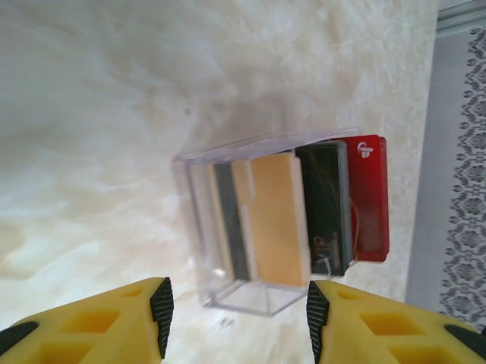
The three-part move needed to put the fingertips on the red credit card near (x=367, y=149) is 8.3 cm to the right, 0.7 cm up and 11.7 cm forward.
